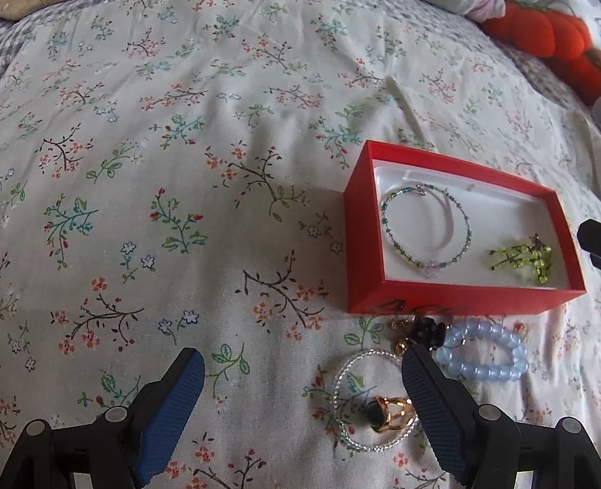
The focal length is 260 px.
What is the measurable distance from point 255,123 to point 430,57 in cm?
28.0

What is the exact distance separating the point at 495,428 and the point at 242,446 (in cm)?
13.2

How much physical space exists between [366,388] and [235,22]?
403 mm

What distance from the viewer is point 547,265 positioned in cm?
17.8

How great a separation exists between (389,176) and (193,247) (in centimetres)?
13.0

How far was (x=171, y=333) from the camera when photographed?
0.156m

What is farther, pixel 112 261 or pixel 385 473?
pixel 112 261

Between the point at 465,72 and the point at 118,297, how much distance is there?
47.7cm

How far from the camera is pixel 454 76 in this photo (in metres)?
0.344

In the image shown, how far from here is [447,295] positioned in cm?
15.2

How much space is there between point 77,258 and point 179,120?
13.5cm

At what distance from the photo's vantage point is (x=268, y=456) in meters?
0.139

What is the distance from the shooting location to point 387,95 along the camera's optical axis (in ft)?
1.025

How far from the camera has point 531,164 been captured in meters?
0.296

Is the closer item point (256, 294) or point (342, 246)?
point (256, 294)

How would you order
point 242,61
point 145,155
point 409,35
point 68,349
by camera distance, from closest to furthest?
point 68,349, point 145,155, point 242,61, point 409,35

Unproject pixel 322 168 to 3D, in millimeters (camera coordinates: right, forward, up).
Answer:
(16, 229, 58)

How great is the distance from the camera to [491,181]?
19.6cm

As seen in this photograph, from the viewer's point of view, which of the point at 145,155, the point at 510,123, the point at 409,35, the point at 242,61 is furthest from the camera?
the point at 510,123

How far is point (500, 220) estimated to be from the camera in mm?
193

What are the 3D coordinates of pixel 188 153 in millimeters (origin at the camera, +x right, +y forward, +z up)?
(-83, 212, 68)

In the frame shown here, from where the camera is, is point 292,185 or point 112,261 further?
point 292,185

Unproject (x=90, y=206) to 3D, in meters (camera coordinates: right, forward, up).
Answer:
(-0.146, 0.179, 0.029)
